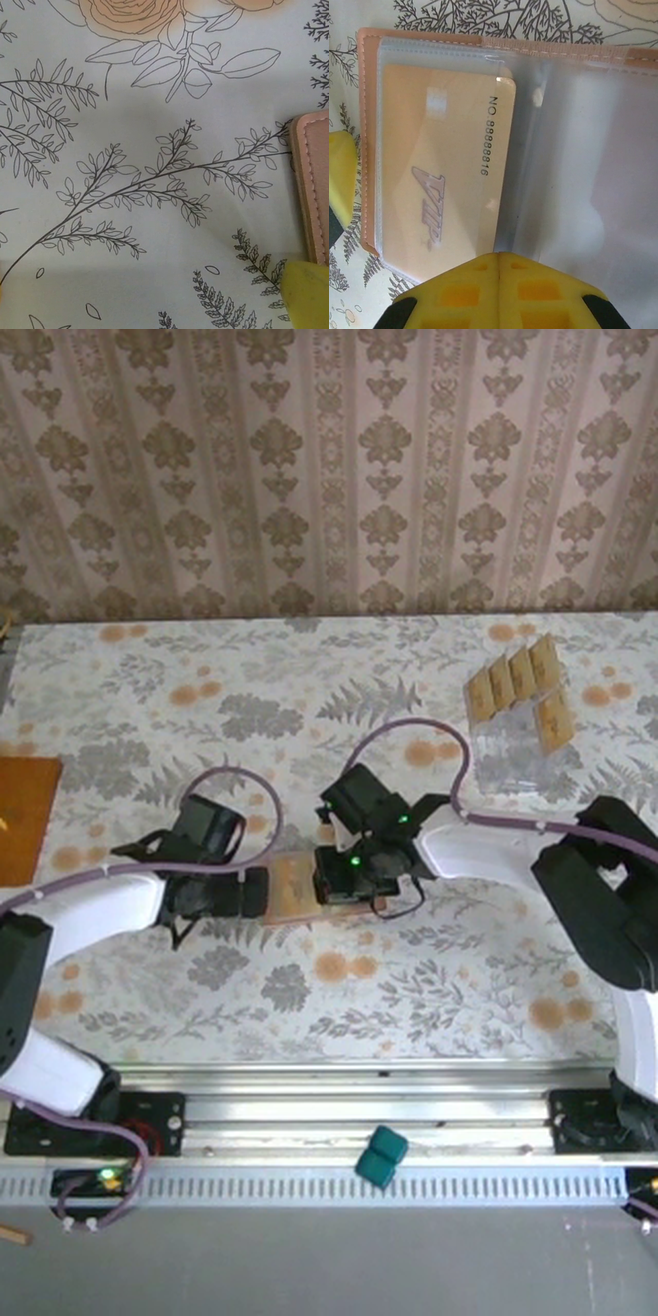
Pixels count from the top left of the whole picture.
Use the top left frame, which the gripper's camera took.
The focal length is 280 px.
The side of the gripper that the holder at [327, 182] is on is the right.
